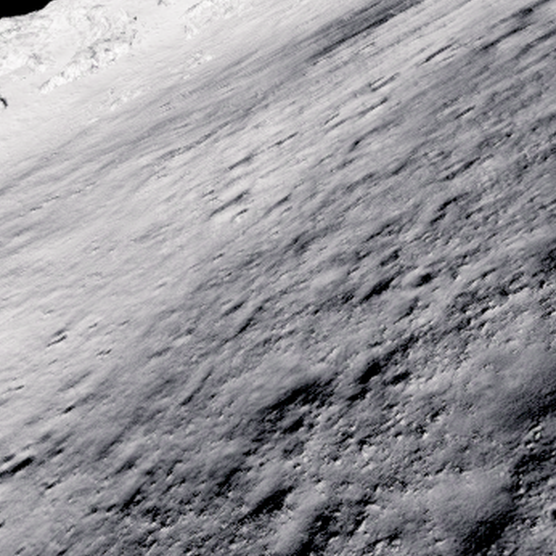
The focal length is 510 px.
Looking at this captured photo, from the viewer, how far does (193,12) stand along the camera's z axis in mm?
57397

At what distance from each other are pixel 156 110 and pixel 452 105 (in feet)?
107

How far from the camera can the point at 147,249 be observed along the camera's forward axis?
18.9m

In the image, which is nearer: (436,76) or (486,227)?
(486,227)

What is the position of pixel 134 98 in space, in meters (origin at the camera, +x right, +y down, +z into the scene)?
(-13.74, -17.09, 48.04)

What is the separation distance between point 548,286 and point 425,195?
14.3 ft

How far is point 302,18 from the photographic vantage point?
45.9m

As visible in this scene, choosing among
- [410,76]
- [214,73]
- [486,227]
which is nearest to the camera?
[486,227]

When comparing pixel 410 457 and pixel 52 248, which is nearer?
pixel 410 457

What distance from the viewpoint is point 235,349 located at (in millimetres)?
11034

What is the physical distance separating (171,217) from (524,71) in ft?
42.2

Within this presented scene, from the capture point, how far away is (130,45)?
57.8 m

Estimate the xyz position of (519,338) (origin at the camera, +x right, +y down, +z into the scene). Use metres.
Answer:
(3.12, 0.77, 6.82)

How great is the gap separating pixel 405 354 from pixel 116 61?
192 feet

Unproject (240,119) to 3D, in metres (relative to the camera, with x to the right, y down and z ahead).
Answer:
(-1.90, -7.84, 25.17)

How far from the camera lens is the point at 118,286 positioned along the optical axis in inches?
700

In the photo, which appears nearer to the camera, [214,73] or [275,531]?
[275,531]

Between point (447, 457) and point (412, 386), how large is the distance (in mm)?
1300

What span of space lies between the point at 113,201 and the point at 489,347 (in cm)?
2193

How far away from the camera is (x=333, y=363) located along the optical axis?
28.6 feet

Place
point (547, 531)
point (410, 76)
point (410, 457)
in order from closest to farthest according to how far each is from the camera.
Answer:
point (547, 531) < point (410, 457) < point (410, 76)

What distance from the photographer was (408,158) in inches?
506

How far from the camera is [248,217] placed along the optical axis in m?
16.3
